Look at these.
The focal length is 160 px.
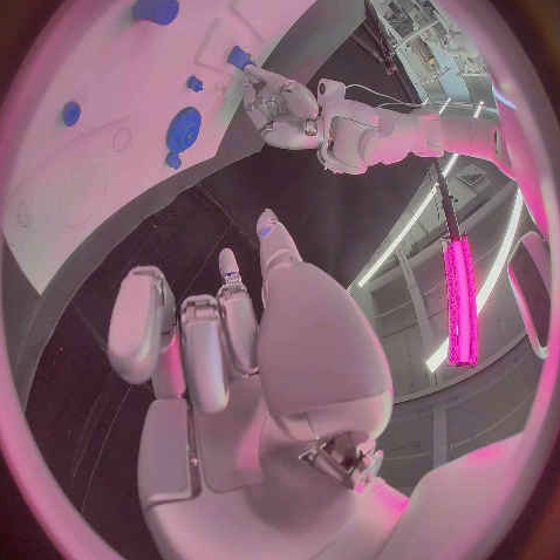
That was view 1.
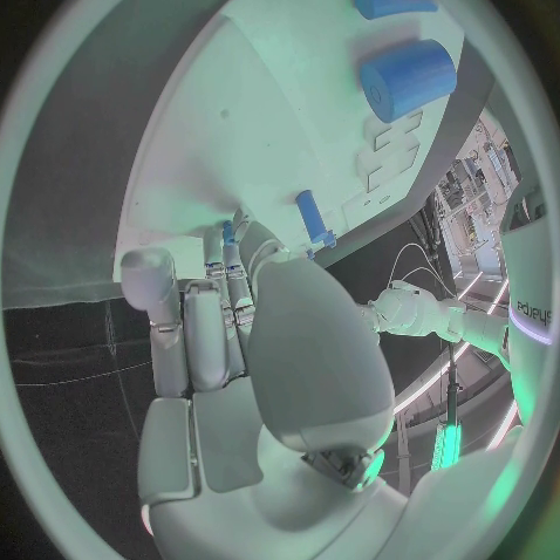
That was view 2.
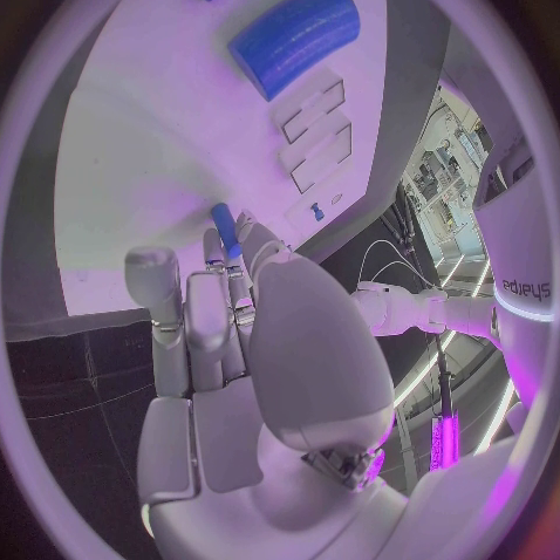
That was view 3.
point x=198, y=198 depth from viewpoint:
4.7 inches
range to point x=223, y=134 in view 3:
3.4 inches
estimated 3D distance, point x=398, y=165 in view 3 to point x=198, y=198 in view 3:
16.5 inches
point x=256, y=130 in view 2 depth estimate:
3.2 inches
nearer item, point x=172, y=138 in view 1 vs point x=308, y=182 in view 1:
Point x=172, y=138 in view 1
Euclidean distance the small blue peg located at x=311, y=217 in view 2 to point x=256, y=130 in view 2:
2.9 inches
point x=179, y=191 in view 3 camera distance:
4.0 inches
